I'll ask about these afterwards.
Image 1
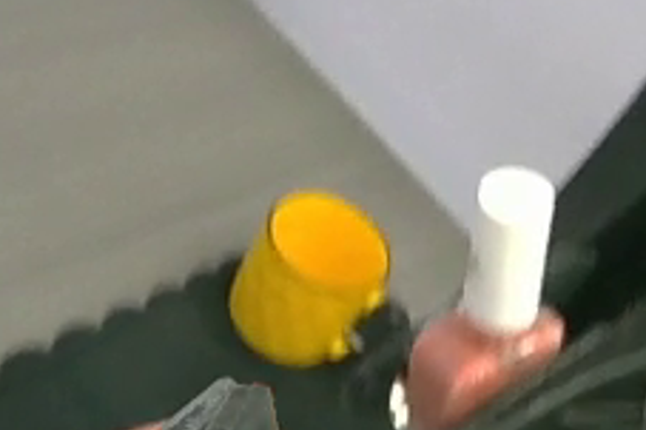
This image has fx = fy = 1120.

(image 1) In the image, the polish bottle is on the right.
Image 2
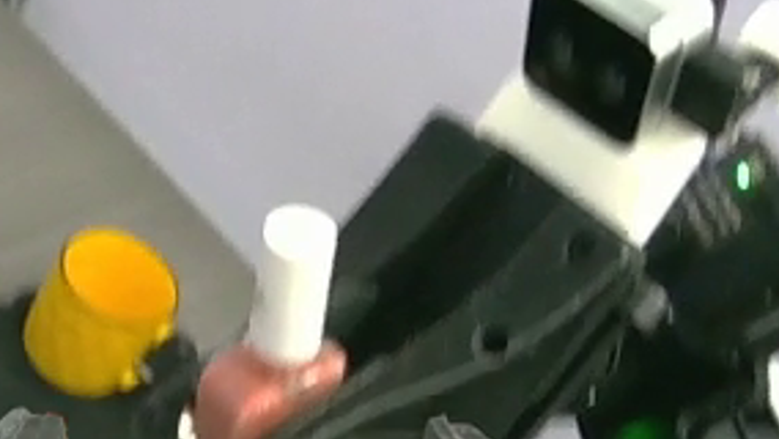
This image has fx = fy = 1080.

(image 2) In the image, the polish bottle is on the left.
